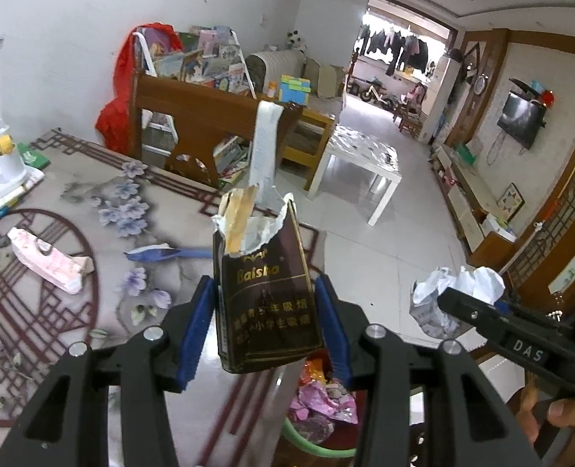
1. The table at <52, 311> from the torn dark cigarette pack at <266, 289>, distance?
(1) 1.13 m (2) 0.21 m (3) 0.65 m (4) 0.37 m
4
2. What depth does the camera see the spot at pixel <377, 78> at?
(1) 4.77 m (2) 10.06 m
1
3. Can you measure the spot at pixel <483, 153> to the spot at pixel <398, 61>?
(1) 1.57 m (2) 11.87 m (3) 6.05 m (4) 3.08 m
4
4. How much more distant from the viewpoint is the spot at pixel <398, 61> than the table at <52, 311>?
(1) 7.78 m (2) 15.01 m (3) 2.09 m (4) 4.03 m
4
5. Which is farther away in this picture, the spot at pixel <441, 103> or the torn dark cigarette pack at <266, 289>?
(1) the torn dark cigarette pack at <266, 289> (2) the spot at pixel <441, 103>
2
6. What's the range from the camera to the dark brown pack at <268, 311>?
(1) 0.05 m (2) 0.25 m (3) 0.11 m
3
